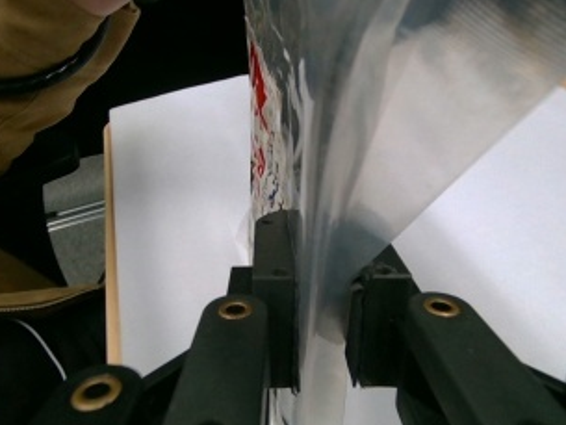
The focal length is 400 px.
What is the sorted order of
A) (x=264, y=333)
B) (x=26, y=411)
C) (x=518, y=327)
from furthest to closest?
(x=26, y=411), (x=518, y=327), (x=264, y=333)

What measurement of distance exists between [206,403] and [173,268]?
294 mm

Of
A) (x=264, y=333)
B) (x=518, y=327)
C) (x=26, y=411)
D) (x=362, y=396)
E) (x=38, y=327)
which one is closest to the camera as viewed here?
(x=264, y=333)

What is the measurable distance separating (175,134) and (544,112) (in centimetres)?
40.5

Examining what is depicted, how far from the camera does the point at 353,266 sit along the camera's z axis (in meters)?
0.079

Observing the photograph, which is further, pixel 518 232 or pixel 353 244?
pixel 518 232

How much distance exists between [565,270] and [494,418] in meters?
0.303

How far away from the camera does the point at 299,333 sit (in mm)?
81

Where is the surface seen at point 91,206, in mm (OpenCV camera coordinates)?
(-668, -19, 1396)

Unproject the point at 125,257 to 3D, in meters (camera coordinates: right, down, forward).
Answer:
(-0.137, 0.039, 0.346)

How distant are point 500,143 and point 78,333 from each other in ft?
1.460

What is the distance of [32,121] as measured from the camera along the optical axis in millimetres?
341

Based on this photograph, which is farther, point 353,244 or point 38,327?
point 38,327

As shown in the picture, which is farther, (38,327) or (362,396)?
(38,327)

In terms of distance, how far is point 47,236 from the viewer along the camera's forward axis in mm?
521

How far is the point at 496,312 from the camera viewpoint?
0.900ft

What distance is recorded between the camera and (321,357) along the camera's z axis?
8.5cm

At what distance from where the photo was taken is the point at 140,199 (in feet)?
1.302

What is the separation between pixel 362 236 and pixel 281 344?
26mm

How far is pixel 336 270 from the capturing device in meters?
0.078

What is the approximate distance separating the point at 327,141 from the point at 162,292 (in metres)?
0.279

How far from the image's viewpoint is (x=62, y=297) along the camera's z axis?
1.288 feet

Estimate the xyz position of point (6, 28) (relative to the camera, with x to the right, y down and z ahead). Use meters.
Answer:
(-0.185, -0.123, 0.267)
